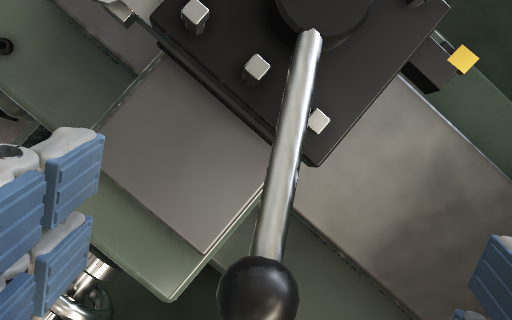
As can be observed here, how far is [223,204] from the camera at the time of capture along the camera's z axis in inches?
10.63

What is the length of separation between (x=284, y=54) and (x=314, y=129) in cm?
4.4

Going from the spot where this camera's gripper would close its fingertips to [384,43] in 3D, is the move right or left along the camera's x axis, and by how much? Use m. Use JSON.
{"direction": "right", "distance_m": 0.056}

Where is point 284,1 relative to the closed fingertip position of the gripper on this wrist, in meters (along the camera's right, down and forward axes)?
(0.004, -0.094, 0.042)

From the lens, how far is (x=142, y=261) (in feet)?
0.92

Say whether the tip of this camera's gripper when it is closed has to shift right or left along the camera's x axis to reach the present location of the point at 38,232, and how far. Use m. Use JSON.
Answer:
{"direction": "left", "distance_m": 0.059}

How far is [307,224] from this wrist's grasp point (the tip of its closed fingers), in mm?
221

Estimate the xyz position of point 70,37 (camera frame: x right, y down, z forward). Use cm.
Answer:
(-15.4, -10.1, 37.9)

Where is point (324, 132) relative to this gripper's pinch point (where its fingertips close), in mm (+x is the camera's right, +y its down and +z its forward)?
(26, -42, 77)

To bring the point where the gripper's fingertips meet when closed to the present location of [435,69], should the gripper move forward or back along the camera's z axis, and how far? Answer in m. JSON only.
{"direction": "forward", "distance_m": 0.116}

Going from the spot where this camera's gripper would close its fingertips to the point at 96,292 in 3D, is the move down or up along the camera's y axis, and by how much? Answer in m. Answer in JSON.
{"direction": "down", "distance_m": 0.062}

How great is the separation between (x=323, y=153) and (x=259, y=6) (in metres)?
0.08

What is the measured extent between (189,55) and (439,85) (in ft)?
0.47

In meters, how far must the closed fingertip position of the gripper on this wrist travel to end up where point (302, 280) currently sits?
0.27

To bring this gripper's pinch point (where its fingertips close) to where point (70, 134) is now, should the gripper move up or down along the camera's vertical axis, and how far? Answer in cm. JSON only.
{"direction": "up", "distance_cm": 3.6}

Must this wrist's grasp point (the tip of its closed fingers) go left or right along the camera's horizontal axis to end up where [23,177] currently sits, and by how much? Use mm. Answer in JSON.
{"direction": "left", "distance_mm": 58}

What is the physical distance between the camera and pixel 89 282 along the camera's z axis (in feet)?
0.95

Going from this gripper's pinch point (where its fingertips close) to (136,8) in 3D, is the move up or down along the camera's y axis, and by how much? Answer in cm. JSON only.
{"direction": "up", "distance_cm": 10.8}

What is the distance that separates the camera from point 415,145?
0.37 meters

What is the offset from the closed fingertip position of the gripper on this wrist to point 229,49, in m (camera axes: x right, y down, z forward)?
(-0.020, -0.081, 0.071)
